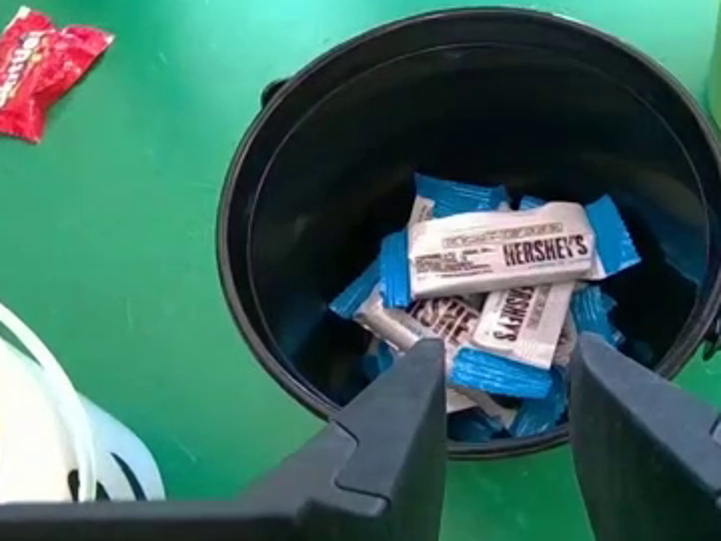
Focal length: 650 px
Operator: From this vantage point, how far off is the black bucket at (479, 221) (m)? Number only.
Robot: 0.239
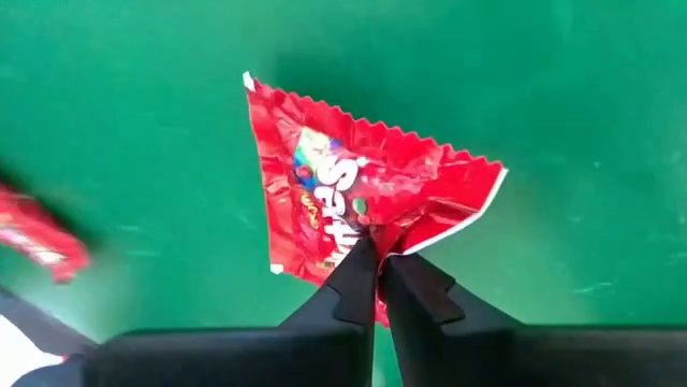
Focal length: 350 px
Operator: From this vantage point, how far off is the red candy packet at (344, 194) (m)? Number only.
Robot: 0.094
